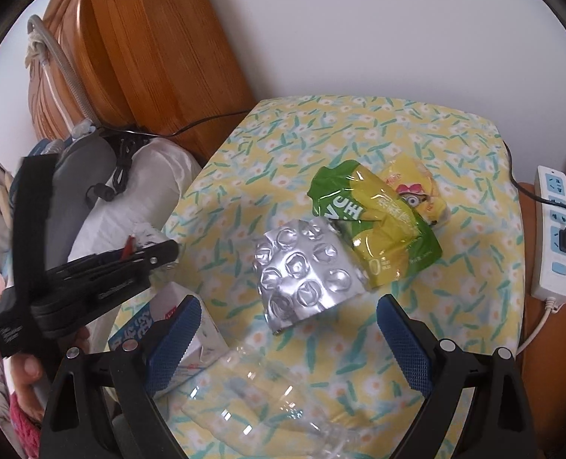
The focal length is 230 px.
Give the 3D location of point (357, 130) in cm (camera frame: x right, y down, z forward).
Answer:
(8.8, -11.9, 25.0)

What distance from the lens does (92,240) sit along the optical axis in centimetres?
23.1

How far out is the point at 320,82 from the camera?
1.056 ft

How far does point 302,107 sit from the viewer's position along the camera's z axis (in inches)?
12.02

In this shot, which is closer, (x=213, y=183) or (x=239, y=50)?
(x=213, y=183)

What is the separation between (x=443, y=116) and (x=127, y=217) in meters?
0.440

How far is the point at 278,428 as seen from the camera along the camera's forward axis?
4.78 inches

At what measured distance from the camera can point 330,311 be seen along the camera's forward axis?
0.527 feet

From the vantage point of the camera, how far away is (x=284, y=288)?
15.2 centimetres

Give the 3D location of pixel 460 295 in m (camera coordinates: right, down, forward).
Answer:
(0.133, 0.049, 0.131)

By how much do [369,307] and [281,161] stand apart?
18.2 cm

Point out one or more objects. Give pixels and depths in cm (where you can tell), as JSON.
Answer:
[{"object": "floral cloth", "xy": [363, 138], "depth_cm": 24.0}, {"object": "white power strip", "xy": [554, 231]}, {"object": "wooden headboard", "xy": [158, 64], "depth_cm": 21.0}]

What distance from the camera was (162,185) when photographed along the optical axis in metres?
0.289

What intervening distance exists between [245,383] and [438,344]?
0.468 feet

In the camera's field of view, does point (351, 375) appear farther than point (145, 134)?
No

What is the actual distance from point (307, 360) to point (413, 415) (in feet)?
0.300

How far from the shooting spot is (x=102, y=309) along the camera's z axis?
0.092 metres

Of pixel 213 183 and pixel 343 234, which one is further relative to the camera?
pixel 213 183
